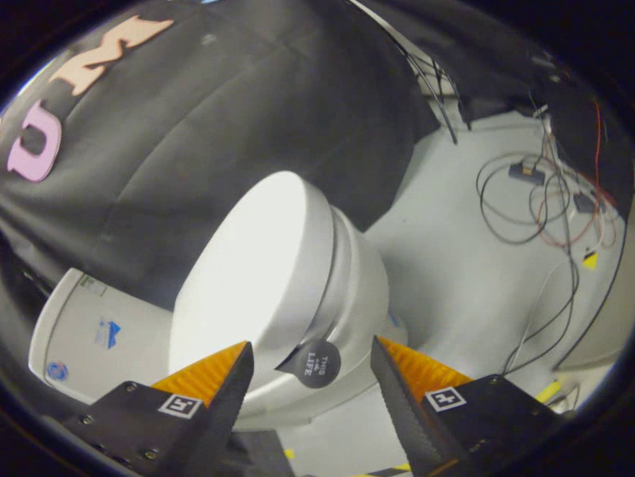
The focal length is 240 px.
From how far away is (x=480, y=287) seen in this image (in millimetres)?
364

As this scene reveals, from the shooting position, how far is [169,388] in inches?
2.67

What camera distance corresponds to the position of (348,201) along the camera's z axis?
756mm

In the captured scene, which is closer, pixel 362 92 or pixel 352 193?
pixel 362 92

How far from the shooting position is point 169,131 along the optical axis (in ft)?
1.547

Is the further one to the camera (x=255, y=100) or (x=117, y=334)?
(x=255, y=100)

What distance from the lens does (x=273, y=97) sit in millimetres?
502

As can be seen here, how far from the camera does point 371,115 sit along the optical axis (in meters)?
0.613

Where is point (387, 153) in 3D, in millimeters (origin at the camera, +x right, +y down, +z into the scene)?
(228, -319, 703)

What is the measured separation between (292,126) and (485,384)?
26.13 inches

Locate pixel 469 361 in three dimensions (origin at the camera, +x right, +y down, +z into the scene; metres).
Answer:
(0.253, 0.223, 0.278)

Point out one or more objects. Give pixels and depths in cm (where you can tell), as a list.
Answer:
- floor (457, 267): 43.4 cm
- lid (247, 267)
- bowl (359, 296)
- tank (89, 332)

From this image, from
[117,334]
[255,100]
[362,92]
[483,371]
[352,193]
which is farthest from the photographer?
[352,193]

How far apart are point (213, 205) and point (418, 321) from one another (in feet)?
2.033

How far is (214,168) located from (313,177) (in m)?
0.281

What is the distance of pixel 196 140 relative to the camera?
51.1cm

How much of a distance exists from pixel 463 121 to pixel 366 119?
0.493 meters

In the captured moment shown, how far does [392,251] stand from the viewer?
0.590 metres
